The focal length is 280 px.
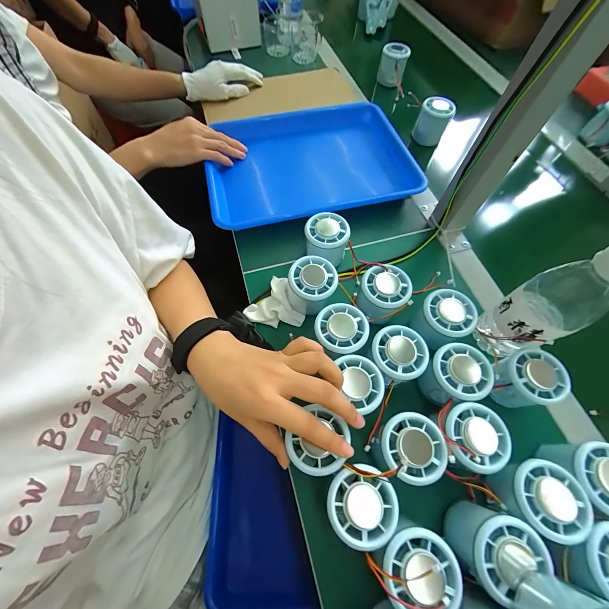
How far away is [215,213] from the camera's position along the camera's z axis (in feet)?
1.330

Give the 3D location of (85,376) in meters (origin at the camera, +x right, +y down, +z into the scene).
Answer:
(-0.165, 0.055, 0.211)

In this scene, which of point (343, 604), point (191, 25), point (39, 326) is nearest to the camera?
point (39, 326)

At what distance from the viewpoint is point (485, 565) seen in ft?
0.695

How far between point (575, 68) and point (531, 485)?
34.9cm

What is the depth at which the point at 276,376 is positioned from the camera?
23.7cm

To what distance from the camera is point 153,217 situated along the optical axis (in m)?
0.303

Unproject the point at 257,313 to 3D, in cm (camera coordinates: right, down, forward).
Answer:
(-6.0, 1.2, 35.9)

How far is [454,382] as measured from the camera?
27.3 centimetres

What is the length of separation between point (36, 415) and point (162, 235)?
20.5 cm

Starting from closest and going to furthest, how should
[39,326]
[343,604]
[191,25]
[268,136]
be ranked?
[39,326], [343,604], [268,136], [191,25]

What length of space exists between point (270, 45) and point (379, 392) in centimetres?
82.0

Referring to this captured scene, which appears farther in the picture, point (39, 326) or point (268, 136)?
point (268, 136)

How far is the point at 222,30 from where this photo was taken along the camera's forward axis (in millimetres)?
652

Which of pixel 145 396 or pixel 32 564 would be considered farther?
pixel 145 396

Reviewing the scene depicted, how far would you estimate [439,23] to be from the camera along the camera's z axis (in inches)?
29.46

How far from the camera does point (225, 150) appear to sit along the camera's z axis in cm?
46.2

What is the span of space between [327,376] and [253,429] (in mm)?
85

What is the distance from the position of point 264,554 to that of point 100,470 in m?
0.238

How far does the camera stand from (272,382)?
235 mm

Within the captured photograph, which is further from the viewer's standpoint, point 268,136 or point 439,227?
point 268,136

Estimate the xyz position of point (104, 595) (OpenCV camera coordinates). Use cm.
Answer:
(-20.8, 30.1, 28.9)

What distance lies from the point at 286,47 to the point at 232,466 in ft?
2.901
